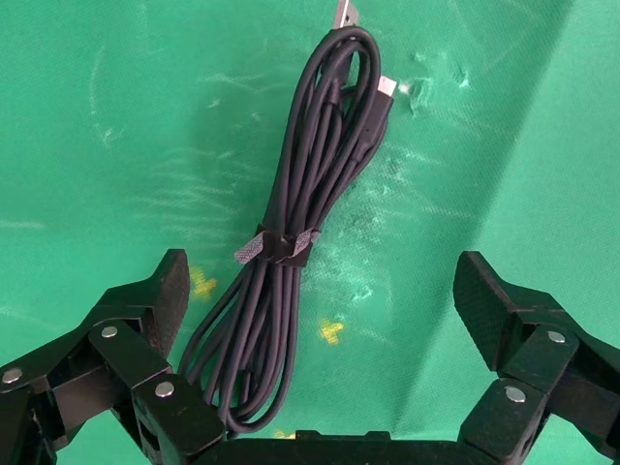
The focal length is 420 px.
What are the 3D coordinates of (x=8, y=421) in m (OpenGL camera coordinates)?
(-0.057, -0.036, -0.077)

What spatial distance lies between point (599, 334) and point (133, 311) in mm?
205

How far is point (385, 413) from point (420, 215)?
94mm

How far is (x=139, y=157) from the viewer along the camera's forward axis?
0.178m

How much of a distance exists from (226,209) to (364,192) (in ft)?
0.200

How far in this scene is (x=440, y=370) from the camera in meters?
0.197

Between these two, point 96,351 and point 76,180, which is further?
point 76,180

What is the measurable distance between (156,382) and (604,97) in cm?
21.2

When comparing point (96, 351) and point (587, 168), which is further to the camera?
point (587, 168)

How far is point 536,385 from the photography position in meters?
0.087

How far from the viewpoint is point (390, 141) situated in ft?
0.606

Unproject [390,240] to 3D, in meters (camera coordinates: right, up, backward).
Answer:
(0.036, -0.004, -0.189)

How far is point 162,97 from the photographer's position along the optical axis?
17.6 cm

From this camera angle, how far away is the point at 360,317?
7.55 inches

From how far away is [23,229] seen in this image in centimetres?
17.8

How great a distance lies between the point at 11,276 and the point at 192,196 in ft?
0.288

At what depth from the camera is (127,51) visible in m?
0.174

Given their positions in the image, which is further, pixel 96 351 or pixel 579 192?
pixel 579 192

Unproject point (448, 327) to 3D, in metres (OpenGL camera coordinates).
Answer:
(0.063, -0.044, -0.195)

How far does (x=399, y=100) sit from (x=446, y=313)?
0.321 feet

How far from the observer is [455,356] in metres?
0.197
